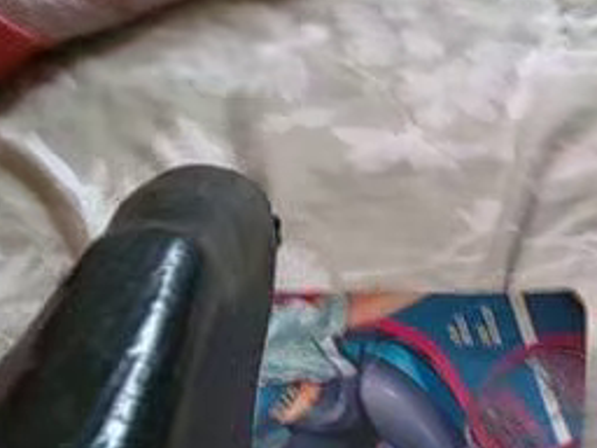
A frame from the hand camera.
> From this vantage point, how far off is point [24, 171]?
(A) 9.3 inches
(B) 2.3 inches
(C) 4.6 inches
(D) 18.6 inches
D
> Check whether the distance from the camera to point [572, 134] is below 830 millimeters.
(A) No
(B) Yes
B
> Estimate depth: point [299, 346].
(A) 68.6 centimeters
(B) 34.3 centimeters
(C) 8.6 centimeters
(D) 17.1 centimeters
B
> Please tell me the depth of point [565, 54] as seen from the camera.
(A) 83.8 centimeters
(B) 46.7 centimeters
B
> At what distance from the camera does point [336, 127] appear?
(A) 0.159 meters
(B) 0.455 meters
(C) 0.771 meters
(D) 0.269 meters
B
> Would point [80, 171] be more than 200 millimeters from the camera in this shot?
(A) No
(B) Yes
B
